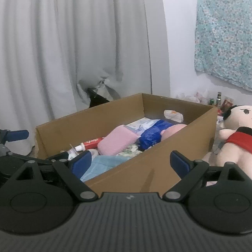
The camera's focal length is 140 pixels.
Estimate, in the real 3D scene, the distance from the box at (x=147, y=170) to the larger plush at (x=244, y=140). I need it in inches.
8.7in
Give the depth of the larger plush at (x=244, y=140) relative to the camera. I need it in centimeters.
23.2cm
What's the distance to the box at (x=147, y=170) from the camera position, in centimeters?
21.3cm
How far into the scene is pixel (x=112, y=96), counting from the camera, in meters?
1.538m
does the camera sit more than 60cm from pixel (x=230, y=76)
yep
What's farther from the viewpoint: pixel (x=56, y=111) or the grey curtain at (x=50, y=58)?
pixel (x=56, y=111)
